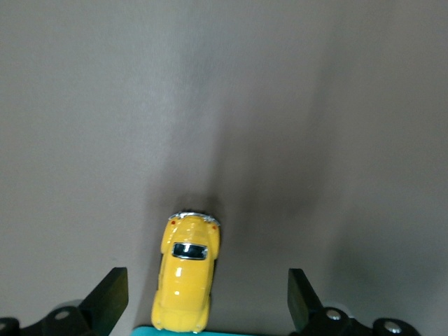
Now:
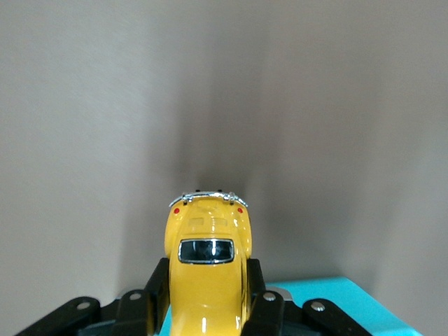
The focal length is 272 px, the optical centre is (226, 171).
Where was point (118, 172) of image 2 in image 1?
[160, 179]
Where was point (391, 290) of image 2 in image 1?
out of view
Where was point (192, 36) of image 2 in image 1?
[268, 22]
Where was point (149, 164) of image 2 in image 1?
[197, 173]
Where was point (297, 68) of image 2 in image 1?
[396, 72]
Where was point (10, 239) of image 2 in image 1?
[31, 241]
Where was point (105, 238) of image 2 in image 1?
[134, 256]
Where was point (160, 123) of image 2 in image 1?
[217, 125]
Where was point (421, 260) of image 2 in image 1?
out of view
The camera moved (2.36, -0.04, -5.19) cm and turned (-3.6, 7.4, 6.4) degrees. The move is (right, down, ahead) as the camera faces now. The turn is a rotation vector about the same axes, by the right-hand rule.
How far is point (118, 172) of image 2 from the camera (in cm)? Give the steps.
Same point in image 1: (160, 179)
Lens distortion: small
Without the rotation = (160, 179) rotated by (3.6, -7.4, -6.4) degrees = (122, 172)
Disparity in x = 122 - 118 = 4 px, too small to triangulate
Depth ≈ 25.8 cm
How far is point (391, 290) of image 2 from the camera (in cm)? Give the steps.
Same point in image 1: out of view, so can't triangulate
Depth ≈ 38.2 cm
